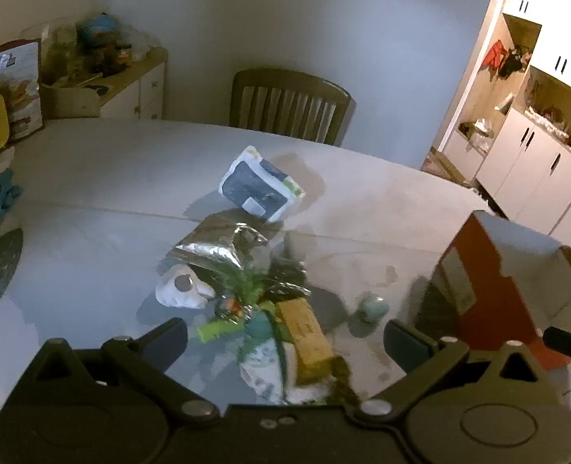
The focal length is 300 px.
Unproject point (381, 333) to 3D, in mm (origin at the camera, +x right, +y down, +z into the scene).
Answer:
(110, 115, 321)

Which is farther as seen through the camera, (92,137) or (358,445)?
(92,137)

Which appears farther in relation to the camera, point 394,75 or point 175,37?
point 394,75

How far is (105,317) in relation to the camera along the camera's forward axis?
262 mm

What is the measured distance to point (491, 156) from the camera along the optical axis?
7.196 feet

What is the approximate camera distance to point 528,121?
172.8cm

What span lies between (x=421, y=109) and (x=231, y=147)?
3.583ft

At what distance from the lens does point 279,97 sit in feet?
3.662

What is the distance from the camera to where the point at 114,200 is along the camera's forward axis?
0.389m

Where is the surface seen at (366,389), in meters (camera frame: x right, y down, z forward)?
(0.081, 0.155, 0.266)

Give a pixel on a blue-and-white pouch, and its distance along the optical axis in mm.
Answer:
[260,185], 407 mm

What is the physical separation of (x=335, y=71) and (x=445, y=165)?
220.5 centimetres

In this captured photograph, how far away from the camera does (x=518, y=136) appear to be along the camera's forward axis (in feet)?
6.104

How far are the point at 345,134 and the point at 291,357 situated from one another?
1276 mm

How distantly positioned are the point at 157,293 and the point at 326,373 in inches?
7.06

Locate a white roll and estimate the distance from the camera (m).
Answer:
(181,290), 0.282 m

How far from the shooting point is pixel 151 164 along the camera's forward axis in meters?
0.470

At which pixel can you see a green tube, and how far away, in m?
[217, 329], 0.271 m

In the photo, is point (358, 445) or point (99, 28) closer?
point (358, 445)

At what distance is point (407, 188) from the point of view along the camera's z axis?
1.951 feet

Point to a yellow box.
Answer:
[307,335]

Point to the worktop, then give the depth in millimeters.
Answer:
(91, 185), 404 millimeters

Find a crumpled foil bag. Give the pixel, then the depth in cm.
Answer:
[221,246], 32.0 cm
